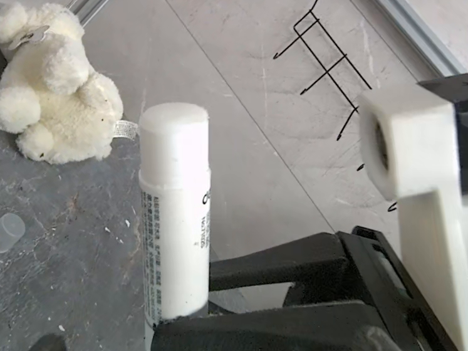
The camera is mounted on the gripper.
> In a list sorted by increasing x-coordinate, would an object exactly at the image centre come before or after the white plush toy seen at 55,101?
after
> If the white plush toy seen at 55,101 were picked up and set down right beside the glue stick seen at 176,177, would it have moved mostly toward the camera or away from the camera?
toward the camera
> Which way, right or left in the image, would the glue stick seen at 176,177 be shoved if the white plush toy seen at 55,101 were pushed straight into it?
right
> If you read the image row by row starting at the bottom edge, which of the glue stick seen at 176,177 or the white plush toy seen at 55,101 comes up first?
the glue stick
